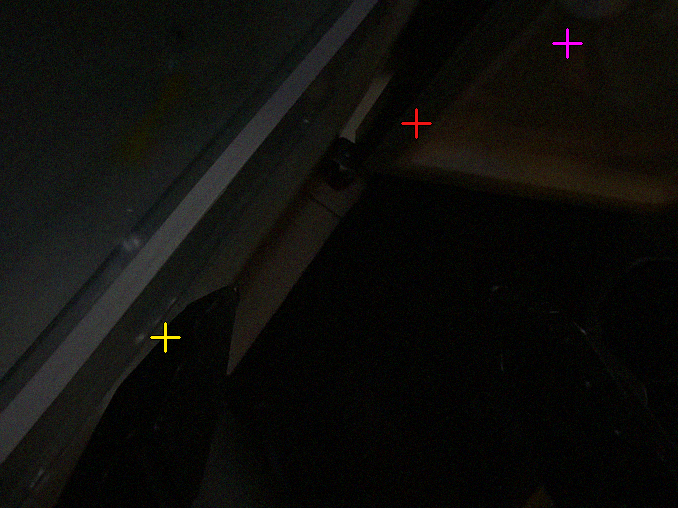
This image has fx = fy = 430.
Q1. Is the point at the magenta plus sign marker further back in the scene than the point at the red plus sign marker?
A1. nope

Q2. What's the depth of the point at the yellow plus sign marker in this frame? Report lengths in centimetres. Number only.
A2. 8.5

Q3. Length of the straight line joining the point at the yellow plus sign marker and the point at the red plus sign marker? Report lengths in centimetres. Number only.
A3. 39.9

